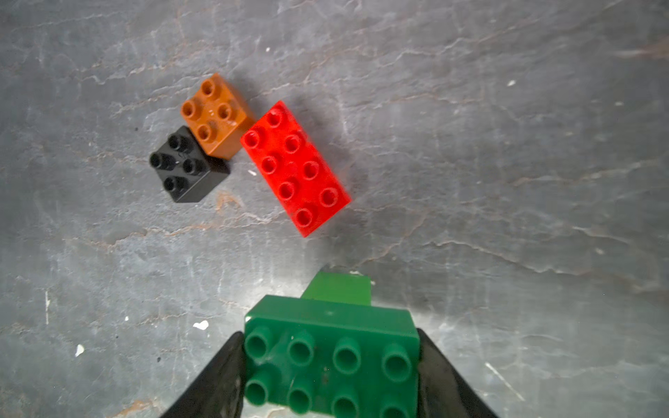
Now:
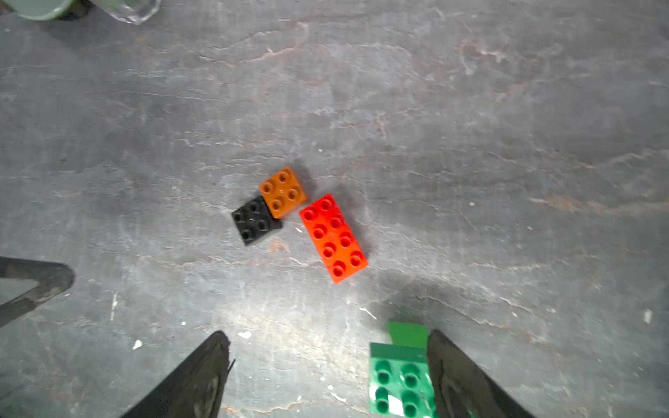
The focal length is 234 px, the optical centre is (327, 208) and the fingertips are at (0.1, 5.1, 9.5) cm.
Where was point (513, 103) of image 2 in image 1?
out of view
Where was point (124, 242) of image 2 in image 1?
[45, 225]
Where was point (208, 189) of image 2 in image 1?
[131, 137]
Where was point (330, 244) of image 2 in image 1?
[289, 178]
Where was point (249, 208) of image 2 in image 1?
[168, 145]
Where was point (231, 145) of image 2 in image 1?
[149, 71]
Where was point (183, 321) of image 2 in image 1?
[126, 316]
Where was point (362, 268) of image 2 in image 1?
[341, 207]
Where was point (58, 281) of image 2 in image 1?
out of view
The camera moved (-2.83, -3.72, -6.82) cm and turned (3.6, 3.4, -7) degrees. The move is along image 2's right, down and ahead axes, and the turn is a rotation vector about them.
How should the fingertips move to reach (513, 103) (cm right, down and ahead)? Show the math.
Match in image 1: out of view, so can't triangulate
Depth ≈ 19.6 cm
Right of the camera ≈ 15.6 cm
Down from the camera ≈ -8.2 cm
Offset = (right, down, depth) − fingertips = (15.6, -8.2, 19.6) − (0.1, 5.1, 9.5) = (15.5, -13.3, 10.1) cm
Would closing now pinch that exact spot? no
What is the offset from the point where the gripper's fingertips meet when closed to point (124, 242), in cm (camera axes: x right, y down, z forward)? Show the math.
Match in image 1: (45, 225)
Lens distortion: small
Without the rotation = (45, 225) rotated by (-3.6, -3.4, 7) degrees = (7, 203)
Shift in x = 7 − 124 = -117 px
Pixels from centre = 7 − 327 = -320 px
Depth = (focal length × move right − pixels from centre × move ahead) ÷ shift = (234 × (-2.83) − (-320) × (-6.82)) ÷ (-117) = (-662.22 − 2182.4) ÷ (-117) = -2844.62 ÷ (-117) = 24.3 cm
Right of the camera ≈ -21.1 cm
Down from the camera ≈ 3.3 cm
Offset = (right, down, depth) − fingertips = (-21.1, 3.3, 24.3) − (0.1, 5.1, 9.5) = (-21.2, -1.8, 14.8) cm
Would closing now pinch that exact spot? no
